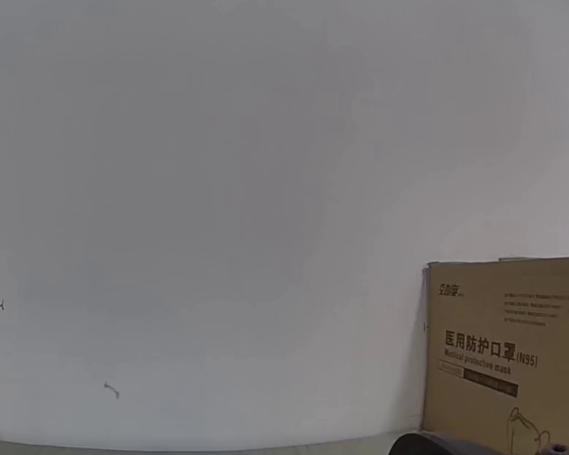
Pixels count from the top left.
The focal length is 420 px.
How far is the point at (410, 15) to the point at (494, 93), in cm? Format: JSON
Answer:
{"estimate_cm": 40.5}
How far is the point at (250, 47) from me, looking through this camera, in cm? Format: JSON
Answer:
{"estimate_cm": 118.8}
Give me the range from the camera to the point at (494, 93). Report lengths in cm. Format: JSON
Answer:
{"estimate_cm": 140.1}
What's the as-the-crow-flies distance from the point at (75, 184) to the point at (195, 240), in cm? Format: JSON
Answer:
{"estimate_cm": 36.7}
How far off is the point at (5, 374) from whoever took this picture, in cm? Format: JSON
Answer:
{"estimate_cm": 91.1}
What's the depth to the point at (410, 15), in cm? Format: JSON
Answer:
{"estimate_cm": 135.3}
